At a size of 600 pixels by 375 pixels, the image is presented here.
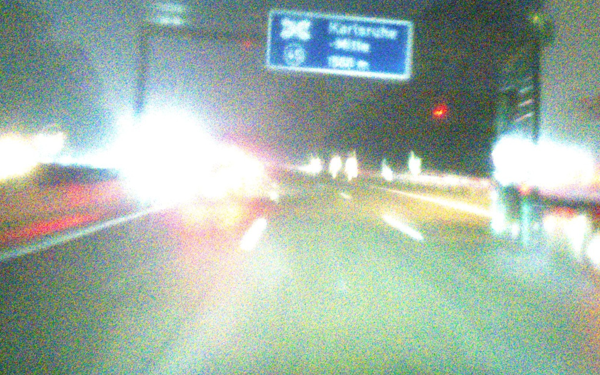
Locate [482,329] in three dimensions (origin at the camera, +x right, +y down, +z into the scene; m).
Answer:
(1.74, 1.29, 6.27)

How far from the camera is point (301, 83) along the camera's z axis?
29.8 m

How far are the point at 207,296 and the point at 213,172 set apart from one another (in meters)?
16.4

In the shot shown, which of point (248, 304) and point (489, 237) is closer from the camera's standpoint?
point (248, 304)

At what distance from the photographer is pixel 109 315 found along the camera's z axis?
6.85 metres

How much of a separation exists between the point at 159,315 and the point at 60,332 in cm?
98

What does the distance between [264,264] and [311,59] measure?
20482 mm

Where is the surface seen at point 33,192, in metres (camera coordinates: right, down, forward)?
(-6.24, 0.10, 15.85)

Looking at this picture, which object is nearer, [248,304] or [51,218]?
[248,304]

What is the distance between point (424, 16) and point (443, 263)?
21203mm

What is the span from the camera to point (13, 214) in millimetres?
14401

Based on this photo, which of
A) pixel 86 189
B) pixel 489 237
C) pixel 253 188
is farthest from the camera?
pixel 253 188

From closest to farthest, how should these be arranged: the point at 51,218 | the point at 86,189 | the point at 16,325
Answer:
the point at 16,325 → the point at 51,218 → the point at 86,189

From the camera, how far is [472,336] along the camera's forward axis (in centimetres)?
600

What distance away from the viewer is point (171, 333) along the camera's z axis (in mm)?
6216

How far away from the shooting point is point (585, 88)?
345 inches

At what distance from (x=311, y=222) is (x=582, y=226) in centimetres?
999

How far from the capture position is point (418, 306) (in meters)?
7.21

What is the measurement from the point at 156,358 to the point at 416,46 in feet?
86.2

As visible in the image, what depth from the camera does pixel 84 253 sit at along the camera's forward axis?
1197 centimetres

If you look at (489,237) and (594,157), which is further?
(489,237)

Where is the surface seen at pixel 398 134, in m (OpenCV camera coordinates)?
(4.50, -2.33, 30.08)

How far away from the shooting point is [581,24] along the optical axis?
29.3 ft
